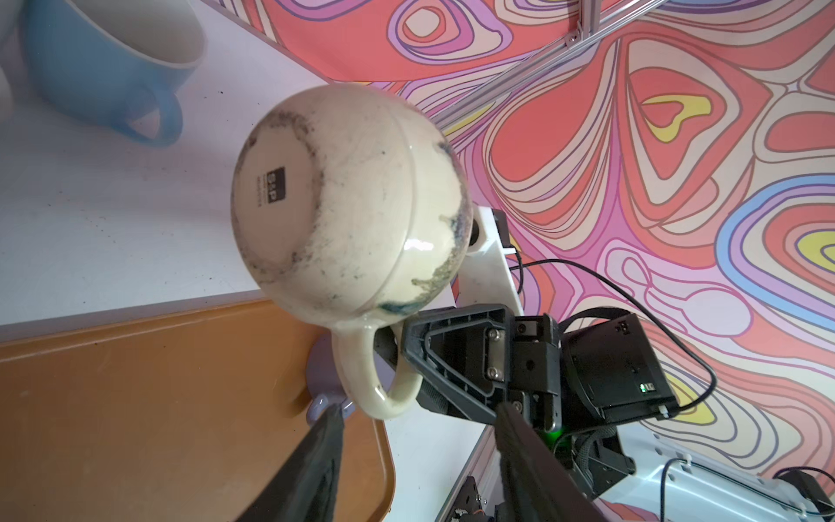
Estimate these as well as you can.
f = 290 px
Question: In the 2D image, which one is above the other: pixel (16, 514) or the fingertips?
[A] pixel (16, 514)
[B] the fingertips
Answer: B

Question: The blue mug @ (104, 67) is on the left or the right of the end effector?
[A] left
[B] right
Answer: A

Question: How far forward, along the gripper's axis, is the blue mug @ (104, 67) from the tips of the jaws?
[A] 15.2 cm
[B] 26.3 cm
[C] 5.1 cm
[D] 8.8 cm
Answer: A

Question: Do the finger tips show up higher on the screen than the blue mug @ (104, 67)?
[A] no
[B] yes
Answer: A

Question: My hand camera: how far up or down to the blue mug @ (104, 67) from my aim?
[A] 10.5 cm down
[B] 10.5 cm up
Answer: B

